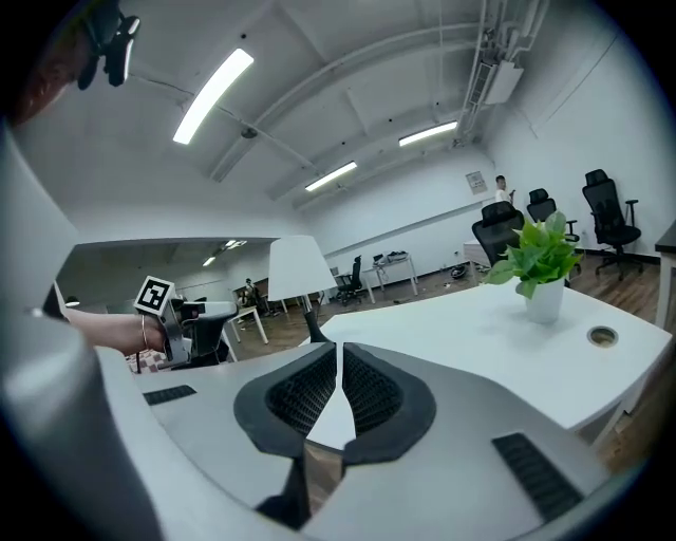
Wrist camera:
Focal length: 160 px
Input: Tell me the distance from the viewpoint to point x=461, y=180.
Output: About 10.6ft.
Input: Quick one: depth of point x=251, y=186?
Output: About 11.3ft.
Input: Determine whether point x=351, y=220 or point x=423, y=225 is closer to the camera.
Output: Point x=423, y=225.
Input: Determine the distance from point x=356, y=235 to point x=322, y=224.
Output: About 3.8ft.
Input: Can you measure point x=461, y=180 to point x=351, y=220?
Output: About 10.4ft.
